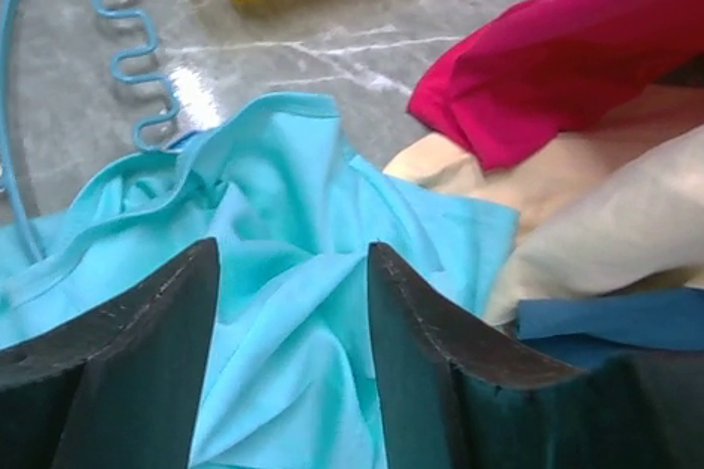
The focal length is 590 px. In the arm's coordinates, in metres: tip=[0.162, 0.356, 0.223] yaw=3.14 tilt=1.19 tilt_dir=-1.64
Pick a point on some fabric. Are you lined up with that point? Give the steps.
Fabric: at (288, 454)
Spot straight below the gripper: (254, 309)
Gap right in the picture ≈ 0.019 m
Gap up in the picture ≈ -0.065 m
Picture right, in the arm's axes = (cos(yaw), sin(yaw)) = (cos(3.14), sin(3.14)) = (-1.000, 0.002)
Picture up, in the arm's axes = (-sin(yaw), cos(yaw)) = (-0.002, -1.000)
Move = gap right × picture right + gap up × picture up = 0.019 × (-1.000, 0.002) + (-0.065) × (-0.002, -1.000) = (-0.019, 0.065) m
Goal = tip + move = (0.162, 0.356) + (-0.019, 0.065) = (0.143, 0.421) m
Distance to move = √((-0.019)² + 0.065²) = 0.068 m
Lined up (within 0.02 m)? 0.068 ≥ 0.02, so no
